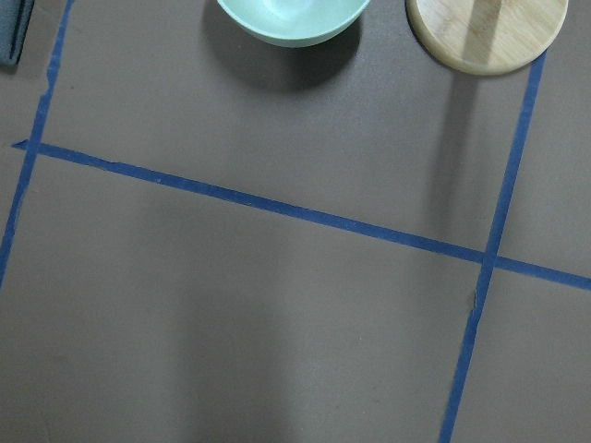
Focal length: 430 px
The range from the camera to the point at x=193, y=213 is 362 mm.
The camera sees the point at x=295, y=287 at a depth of 360 mm.
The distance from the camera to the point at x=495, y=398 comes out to 358 mm.
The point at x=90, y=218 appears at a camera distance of 363 mm.
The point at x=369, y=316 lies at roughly 359 mm from the camera.
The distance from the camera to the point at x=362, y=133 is 360 mm.
